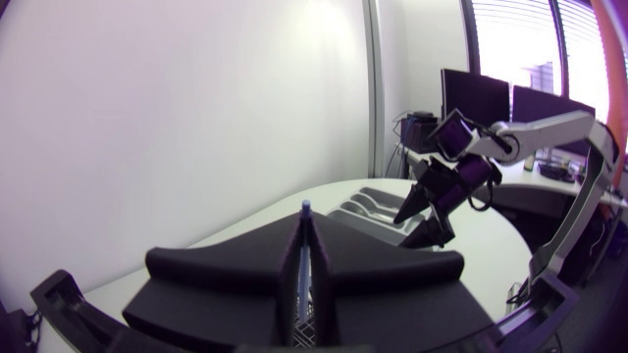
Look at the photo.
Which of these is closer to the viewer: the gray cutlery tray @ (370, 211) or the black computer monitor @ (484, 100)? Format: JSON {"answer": "gray cutlery tray"}
